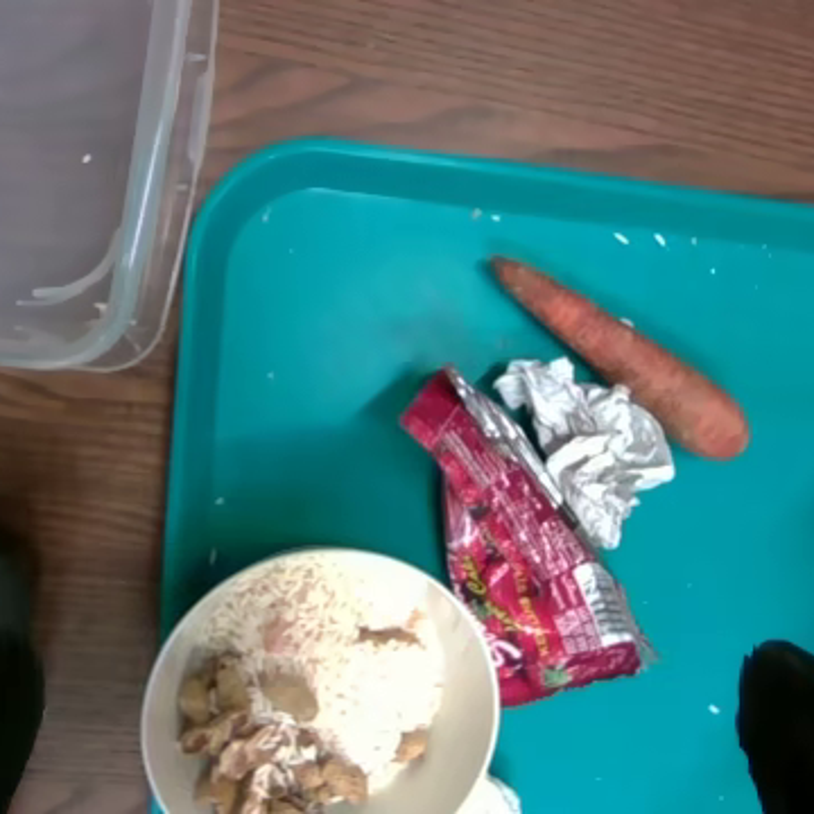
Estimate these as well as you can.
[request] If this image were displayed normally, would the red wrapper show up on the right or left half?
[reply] right
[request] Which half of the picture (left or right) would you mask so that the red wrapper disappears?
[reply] right
